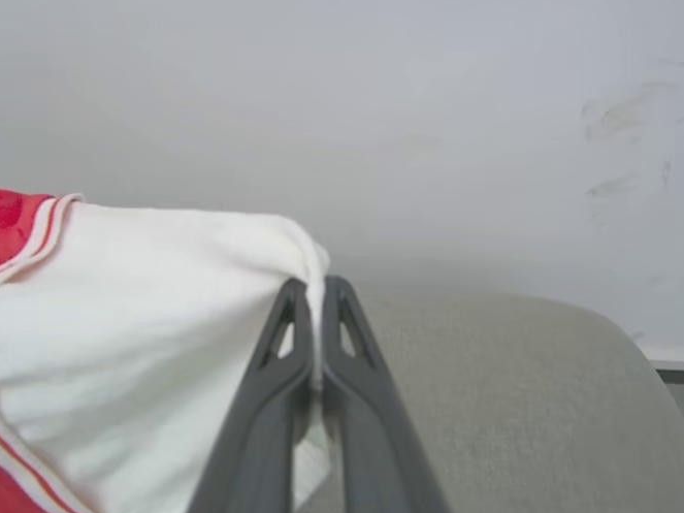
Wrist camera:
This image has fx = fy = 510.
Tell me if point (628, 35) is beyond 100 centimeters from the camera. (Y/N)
N
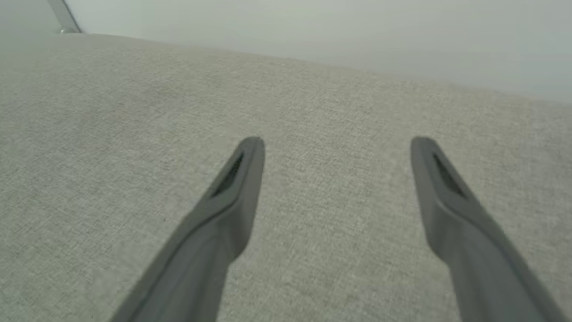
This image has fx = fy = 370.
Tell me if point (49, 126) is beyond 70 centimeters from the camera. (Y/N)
N
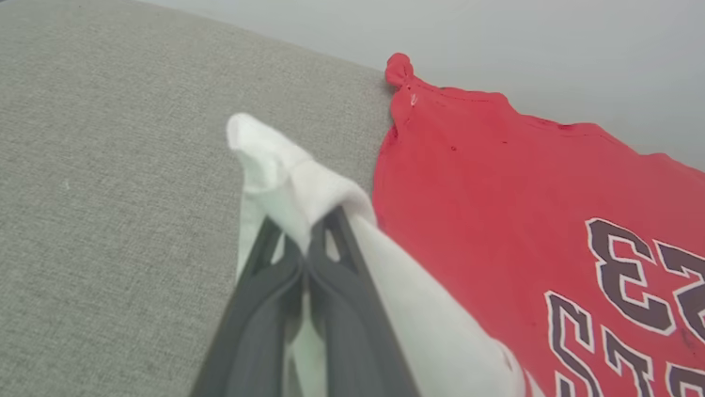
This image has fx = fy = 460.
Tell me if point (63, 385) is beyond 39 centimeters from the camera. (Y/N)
N
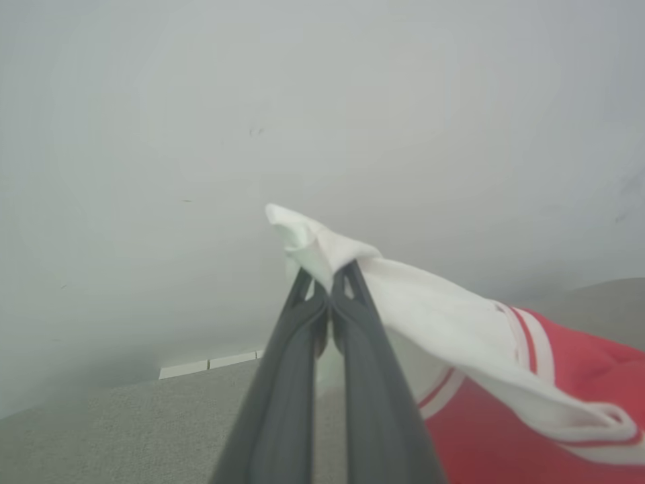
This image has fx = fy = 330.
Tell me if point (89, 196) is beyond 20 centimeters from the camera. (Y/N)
Y
